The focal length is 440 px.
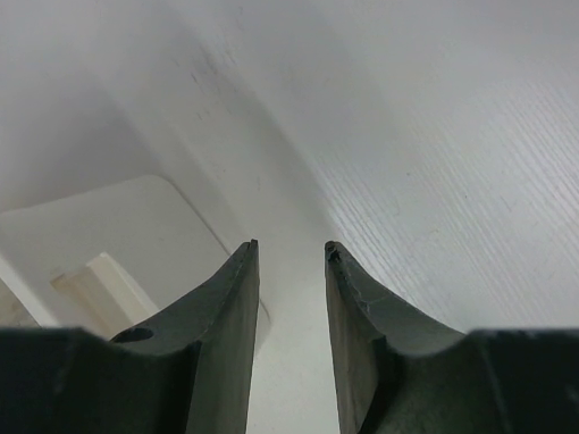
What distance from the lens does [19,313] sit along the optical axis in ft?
1.655

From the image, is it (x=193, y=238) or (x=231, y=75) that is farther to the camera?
(x=193, y=238)

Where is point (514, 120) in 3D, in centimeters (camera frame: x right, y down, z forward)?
(14.4, -6.1, 27.7)

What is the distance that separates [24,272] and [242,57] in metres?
0.205

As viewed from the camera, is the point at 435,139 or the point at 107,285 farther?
the point at 435,139

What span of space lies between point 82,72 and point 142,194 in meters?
0.129

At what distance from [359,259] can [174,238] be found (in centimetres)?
14.5

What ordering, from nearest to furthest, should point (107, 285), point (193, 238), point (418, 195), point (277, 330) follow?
point (107, 285) → point (418, 195) → point (193, 238) → point (277, 330)

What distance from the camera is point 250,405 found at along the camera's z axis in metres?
0.443

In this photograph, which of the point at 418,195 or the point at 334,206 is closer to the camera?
the point at 418,195

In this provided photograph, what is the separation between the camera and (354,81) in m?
0.305

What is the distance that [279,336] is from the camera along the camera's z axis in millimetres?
401

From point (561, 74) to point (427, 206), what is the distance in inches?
4.59

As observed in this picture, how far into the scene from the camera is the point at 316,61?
31.0 centimetres

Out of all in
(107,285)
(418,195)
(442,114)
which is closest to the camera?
(107,285)

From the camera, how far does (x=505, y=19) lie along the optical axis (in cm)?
26.1

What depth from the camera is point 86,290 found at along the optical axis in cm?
25.1

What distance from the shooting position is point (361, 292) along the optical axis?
99 mm

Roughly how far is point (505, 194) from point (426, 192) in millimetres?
52

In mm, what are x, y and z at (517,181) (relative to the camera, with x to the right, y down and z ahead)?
(151, -24, 289)

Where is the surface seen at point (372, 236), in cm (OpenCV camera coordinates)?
(6.4, 1.5, 33.8)

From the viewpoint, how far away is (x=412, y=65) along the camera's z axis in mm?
288

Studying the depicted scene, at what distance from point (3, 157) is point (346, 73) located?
0.365 metres
